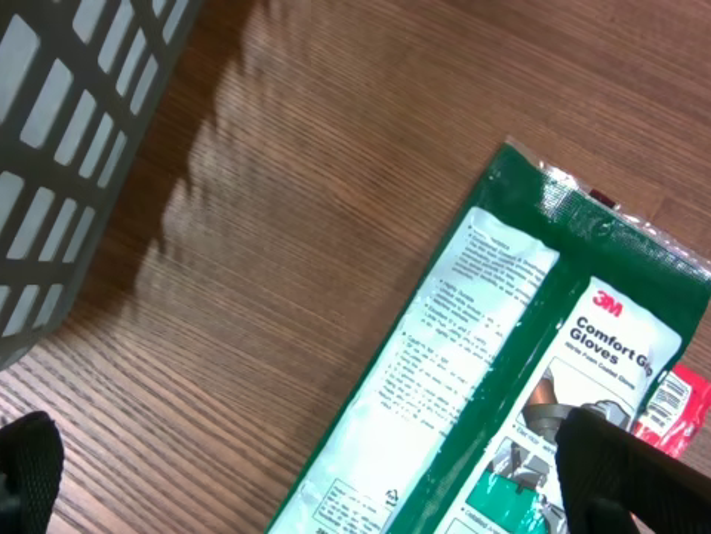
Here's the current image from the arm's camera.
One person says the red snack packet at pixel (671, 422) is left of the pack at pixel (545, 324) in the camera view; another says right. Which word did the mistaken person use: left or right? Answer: Left.
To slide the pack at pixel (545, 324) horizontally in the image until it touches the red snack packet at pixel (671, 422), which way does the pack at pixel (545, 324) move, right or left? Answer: Right.
